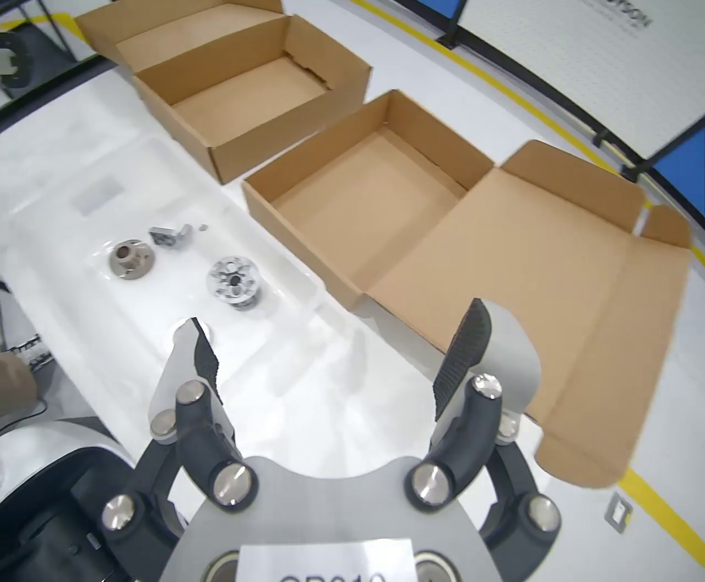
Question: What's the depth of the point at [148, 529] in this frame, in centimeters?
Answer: around 6.0 centimeters

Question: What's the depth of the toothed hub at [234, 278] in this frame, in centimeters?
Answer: around 32.8 centimeters

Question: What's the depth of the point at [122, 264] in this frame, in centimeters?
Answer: around 32.6 centimeters

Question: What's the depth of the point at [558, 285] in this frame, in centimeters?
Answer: around 27.6 centimeters

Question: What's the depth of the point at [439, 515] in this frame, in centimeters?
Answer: around 5.5 centimeters

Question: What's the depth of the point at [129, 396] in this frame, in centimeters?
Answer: around 29.1 centimeters

